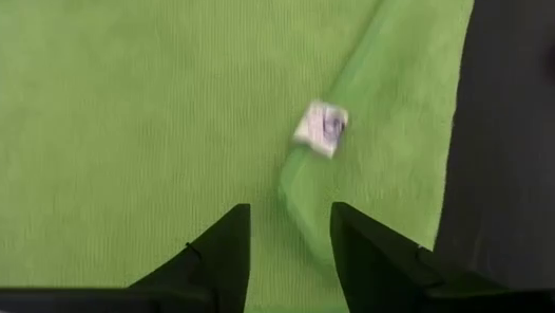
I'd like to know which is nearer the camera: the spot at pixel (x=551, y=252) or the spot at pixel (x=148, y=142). spot at pixel (x=148, y=142)
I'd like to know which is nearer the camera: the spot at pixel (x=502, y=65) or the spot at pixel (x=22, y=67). spot at pixel (x=22, y=67)
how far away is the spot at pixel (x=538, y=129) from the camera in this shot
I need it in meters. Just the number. 0.182
